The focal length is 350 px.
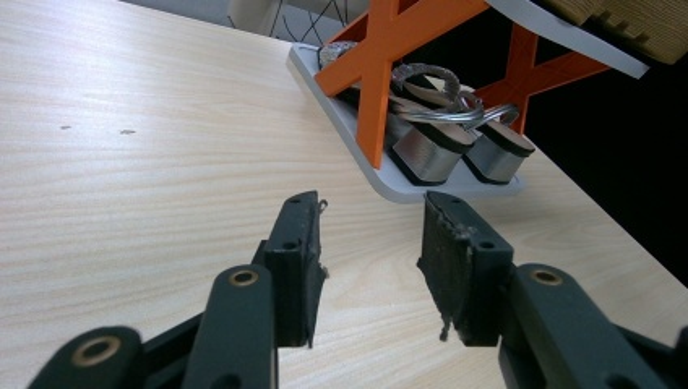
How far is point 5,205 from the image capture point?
170 mm

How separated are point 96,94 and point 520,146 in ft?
1.241

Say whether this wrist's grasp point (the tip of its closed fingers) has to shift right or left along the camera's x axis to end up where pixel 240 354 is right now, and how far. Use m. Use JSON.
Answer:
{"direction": "left", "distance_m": 0.025}

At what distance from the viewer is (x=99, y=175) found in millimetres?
202

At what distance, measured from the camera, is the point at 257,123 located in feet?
0.998

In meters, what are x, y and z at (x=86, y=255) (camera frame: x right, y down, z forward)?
(-0.125, 0.029, 0.170)

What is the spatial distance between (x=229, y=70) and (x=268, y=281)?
1.069 ft

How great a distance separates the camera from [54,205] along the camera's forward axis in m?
0.180

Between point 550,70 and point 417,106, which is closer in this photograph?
point 417,106

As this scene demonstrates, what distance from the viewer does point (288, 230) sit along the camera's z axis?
0.272 feet

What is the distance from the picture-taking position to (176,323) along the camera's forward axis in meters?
0.167

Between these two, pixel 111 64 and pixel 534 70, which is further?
pixel 534 70

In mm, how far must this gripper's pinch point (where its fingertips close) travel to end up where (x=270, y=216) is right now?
137

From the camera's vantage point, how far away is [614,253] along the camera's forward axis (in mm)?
447

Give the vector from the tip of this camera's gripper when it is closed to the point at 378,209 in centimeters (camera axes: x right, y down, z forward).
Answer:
(2.0, 0.5, 18.2)

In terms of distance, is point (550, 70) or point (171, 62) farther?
point (550, 70)

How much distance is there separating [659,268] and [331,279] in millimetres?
511

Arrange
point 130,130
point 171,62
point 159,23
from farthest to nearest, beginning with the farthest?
point 159,23, point 171,62, point 130,130

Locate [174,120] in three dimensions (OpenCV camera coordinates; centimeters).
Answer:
(-12.6, -5.6, 26.1)

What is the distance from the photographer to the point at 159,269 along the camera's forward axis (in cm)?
18.1

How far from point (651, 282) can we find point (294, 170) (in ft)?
1.532

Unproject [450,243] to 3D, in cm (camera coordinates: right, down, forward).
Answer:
(2.5, 1.2, 8.3)

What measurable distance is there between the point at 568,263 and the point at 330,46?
35.2 cm

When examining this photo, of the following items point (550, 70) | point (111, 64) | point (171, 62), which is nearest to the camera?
point (111, 64)

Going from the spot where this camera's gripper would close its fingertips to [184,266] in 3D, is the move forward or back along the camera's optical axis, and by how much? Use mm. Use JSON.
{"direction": "forward", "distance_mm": 74}

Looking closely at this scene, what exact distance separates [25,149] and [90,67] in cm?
9.9

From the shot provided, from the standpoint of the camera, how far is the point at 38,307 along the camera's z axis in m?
0.148
